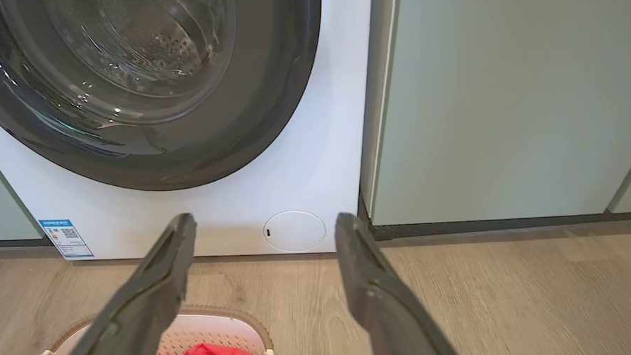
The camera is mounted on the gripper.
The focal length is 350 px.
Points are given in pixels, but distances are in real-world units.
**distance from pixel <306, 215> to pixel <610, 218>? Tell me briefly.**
About 577 millimeters, straight-line.

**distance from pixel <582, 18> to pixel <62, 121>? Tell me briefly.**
About 713 millimeters, straight-line.

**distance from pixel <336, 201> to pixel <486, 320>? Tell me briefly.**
About 311 millimeters, straight-line.

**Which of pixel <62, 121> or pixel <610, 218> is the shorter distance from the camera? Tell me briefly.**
Pixel <62, 121> is the nearer one.

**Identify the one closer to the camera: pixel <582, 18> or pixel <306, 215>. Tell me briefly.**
Closer: pixel <582, 18>

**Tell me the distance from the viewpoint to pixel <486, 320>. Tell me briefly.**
Around 617 millimeters.

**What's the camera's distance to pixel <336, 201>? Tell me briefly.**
Pixel <336, 201> sits about 605 millimeters away.

